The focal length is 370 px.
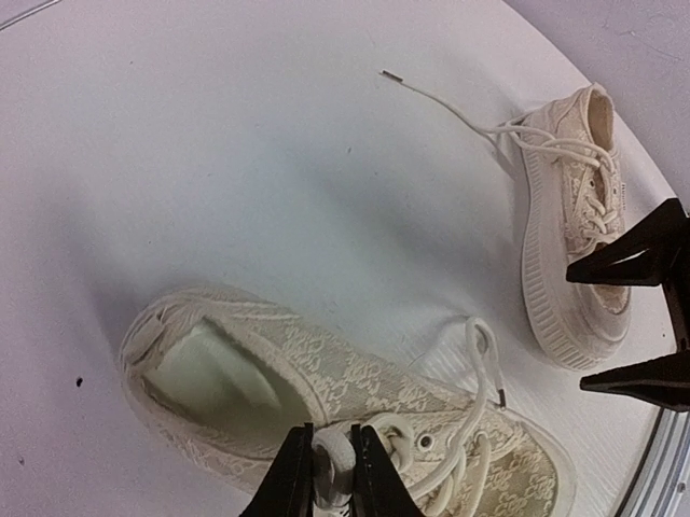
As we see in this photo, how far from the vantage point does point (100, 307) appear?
16.7 cm

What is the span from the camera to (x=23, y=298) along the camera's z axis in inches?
6.03

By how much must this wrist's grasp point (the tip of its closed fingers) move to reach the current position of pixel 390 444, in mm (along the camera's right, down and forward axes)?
(21, 23, 34)

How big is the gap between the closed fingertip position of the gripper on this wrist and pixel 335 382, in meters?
0.034

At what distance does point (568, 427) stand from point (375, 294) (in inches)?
7.11

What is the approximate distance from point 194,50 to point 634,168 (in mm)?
547

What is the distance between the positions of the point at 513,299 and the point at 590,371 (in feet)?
0.323

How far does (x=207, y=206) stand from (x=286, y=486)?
0.173 meters

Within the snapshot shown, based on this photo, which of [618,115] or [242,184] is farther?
[618,115]

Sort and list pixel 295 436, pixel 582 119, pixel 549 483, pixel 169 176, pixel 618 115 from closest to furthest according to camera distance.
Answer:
pixel 295 436, pixel 549 483, pixel 169 176, pixel 582 119, pixel 618 115

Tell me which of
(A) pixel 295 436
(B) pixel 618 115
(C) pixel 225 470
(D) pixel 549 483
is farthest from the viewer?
(B) pixel 618 115

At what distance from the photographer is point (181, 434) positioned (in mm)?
107

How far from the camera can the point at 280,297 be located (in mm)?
197

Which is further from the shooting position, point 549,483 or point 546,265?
point 546,265

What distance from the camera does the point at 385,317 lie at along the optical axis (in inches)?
8.19

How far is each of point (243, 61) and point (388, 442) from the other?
0.274 m

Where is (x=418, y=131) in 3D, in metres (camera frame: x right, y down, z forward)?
(0.066, -0.094, 0.274)

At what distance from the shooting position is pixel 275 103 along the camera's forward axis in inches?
9.75

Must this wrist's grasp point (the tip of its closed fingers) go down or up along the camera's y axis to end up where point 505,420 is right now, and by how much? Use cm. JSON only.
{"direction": "down", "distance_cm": 2.9}

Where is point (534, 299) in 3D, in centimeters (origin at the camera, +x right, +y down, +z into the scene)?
(13.6, 3.3, 22.6)

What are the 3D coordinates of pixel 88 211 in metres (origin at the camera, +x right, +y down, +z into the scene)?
(-0.146, -0.024, 0.183)

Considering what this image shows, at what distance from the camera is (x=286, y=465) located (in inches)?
2.71

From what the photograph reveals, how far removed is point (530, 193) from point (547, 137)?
5.2 centimetres

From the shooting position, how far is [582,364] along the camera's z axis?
0.200 m

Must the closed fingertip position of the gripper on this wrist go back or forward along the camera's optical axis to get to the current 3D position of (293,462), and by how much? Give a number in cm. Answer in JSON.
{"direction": "back", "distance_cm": 2.4}

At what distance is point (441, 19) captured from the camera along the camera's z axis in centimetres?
37.0

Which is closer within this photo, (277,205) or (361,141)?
(277,205)
